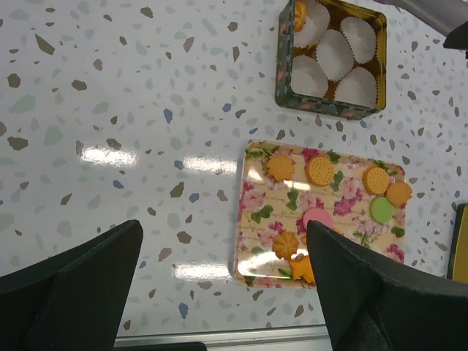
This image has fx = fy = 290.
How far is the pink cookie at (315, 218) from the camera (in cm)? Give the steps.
Physical size ≈ 4.5 cm
Endpoints: (303, 218), (331, 218)
Size in the image = 331 − 303 = 28 px
Distance = focal length × physical size / size in the image = 290 × 4.5 / 28 = 46.6 cm
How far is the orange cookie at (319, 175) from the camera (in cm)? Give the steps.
Physical size ≈ 4.7 cm
Endpoints: (319, 156), (319, 186)
Size in the image = 186 − 156 = 30 px
Distance = focal length × physical size / size in the image = 290 × 4.7 / 30 = 45.4 cm
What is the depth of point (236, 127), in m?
0.436
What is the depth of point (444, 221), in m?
0.527
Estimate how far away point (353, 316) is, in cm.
9.1
